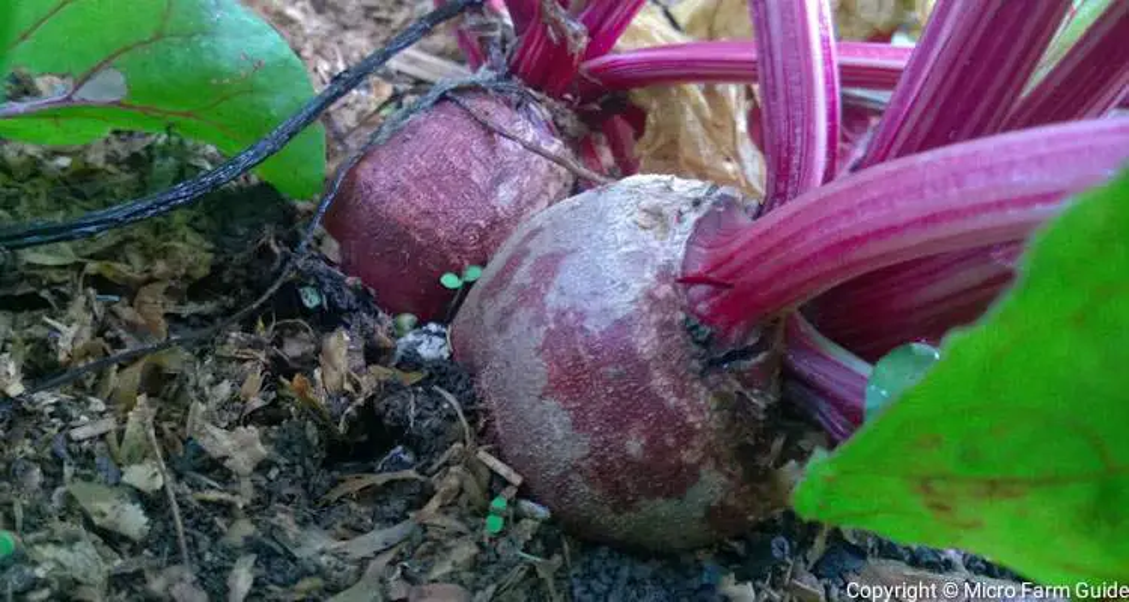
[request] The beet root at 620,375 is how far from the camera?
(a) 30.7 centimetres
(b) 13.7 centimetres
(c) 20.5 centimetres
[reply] a
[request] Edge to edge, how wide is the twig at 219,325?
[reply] 0.2 centimetres
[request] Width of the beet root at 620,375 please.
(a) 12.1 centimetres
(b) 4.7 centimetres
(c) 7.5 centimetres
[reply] c
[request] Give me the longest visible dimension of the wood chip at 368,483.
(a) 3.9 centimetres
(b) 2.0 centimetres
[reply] b
